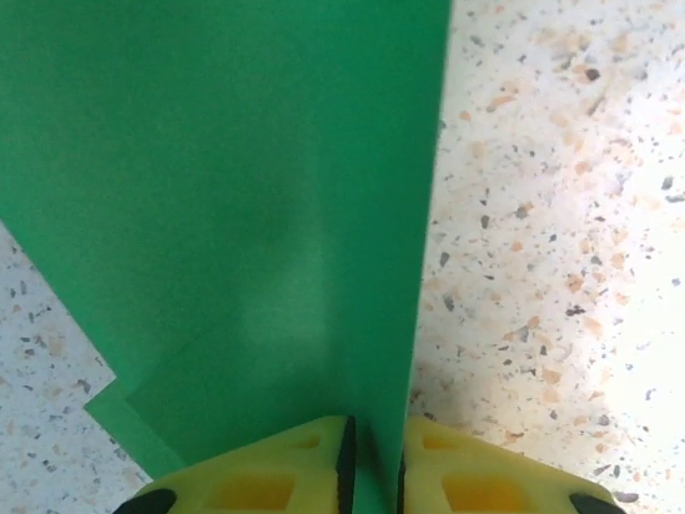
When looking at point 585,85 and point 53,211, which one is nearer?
point 585,85

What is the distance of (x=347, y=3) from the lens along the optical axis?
8.5 centimetres

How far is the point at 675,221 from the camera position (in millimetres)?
79

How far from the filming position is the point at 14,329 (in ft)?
0.384

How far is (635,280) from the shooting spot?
0.082 metres

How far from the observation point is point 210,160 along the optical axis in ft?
0.309

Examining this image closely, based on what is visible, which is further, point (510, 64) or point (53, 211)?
point (53, 211)

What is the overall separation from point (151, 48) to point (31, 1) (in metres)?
0.026

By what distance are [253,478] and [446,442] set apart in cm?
3.0

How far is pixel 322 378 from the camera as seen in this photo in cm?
9.5

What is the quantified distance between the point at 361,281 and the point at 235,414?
0.131 feet

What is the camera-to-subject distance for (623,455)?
8.5cm

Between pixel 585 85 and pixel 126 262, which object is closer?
pixel 585 85

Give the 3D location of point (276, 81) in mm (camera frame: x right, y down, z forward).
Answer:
(-12, -32, 89)

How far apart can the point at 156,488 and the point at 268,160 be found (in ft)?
0.186

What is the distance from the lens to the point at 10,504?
124 mm

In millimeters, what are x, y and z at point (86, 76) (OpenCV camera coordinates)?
(-50, -35, 96)

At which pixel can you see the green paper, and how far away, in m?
(215, 151), 0.094 m
